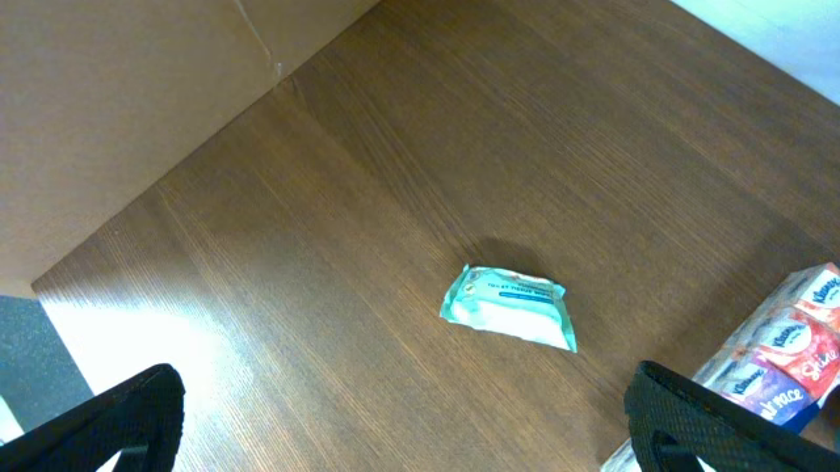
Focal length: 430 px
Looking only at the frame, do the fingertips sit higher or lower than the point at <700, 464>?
The fingertips are higher in the frame.
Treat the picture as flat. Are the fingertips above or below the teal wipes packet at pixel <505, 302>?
In the picture, the fingertips are below the teal wipes packet at pixel <505, 302>.
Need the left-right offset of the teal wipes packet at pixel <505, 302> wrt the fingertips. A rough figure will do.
Something like 8cm to the right.
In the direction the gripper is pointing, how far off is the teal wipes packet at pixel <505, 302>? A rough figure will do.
25cm ahead.
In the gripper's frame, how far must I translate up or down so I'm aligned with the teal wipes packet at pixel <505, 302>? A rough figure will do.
Shift 15cm down.
